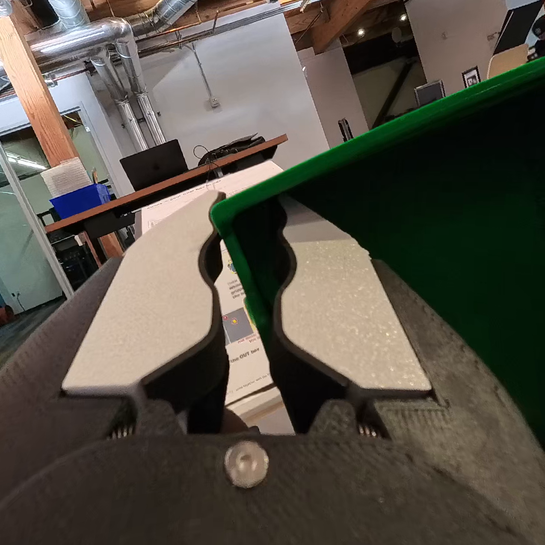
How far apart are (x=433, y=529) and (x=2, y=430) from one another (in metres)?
0.065

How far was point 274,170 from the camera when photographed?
646 millimetres

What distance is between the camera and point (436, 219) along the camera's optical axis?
8.08 inches

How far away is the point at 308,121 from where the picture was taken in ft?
15.421

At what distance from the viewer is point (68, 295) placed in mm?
3825

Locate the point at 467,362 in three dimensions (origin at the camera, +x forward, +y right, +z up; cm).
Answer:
(7.3, 3.7, -1.6)

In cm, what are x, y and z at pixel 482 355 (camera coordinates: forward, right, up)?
(23.4, 12.9, -4.8)

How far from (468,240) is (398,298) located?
6.17 inches

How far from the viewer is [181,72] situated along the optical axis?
4.107 metres

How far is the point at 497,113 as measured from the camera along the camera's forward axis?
0.644ft

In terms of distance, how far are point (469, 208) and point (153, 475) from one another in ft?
0.709

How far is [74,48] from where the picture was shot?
2378 millimetres

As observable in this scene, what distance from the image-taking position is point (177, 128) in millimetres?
4237

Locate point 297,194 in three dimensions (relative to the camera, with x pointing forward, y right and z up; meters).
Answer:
(0.181, 0.013, 0.044)

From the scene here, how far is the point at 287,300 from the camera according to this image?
0.083 meters

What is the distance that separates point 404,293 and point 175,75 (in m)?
4.959

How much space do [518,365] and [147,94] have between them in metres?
4.599
